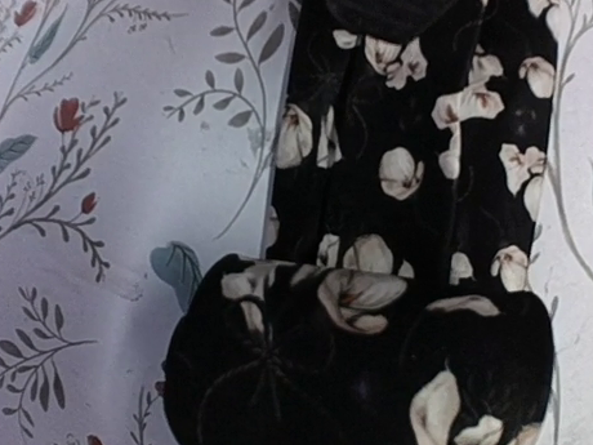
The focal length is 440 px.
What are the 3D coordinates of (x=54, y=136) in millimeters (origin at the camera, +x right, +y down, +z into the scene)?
(-78, -27, 125)

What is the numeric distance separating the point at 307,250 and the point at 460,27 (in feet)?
0.233

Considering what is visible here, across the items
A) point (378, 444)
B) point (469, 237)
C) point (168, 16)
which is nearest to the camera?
point (378, 444)

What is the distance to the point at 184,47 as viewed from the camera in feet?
0.401

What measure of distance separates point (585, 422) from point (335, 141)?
0.359ft

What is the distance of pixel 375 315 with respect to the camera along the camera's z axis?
66 mm

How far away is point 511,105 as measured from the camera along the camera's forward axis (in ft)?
0.338

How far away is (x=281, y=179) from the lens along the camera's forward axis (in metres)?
0.113

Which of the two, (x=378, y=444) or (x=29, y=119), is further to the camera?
(x=29, y=119)

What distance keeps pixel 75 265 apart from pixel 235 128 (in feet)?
0.206

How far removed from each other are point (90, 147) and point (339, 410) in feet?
0.350

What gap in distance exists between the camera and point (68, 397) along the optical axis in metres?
0.119

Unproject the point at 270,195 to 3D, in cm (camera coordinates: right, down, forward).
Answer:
(-0.7, -0.7, 11.6)

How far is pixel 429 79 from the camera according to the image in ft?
0.338

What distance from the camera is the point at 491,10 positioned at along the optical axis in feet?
0.344

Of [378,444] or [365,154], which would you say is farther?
[365,154]

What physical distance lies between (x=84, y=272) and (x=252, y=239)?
5.3cm

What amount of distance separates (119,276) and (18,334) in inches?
1.81

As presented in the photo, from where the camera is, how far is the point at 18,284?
0.123m

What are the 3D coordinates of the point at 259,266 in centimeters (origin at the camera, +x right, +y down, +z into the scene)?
(-0.7, 0.8, 7.9)

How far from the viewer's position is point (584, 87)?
0.108 meters

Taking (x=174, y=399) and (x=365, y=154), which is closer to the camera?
(x=174, y=399)

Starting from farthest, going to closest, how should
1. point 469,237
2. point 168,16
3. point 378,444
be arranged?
point 168,16, point 469,237, point 378,444
